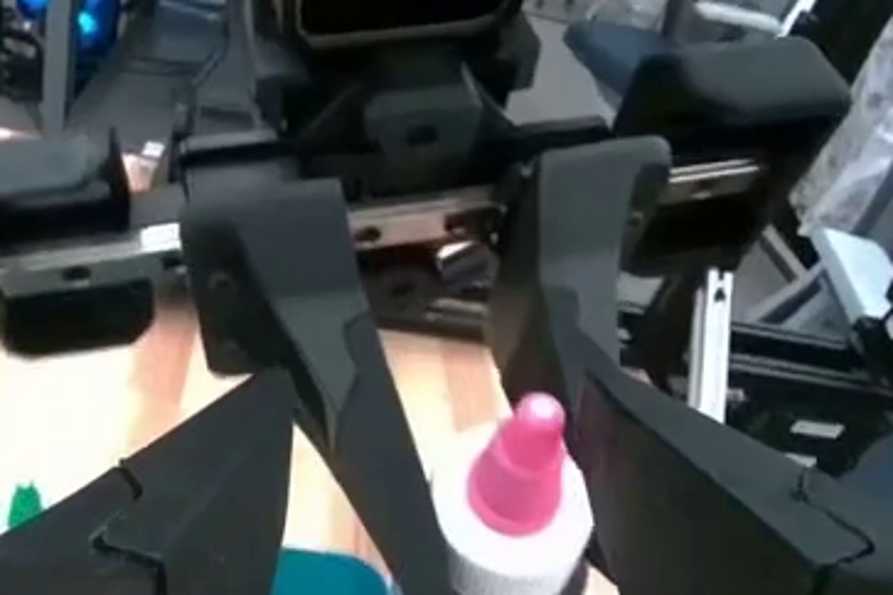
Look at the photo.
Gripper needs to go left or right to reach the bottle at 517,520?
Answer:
Should be right.
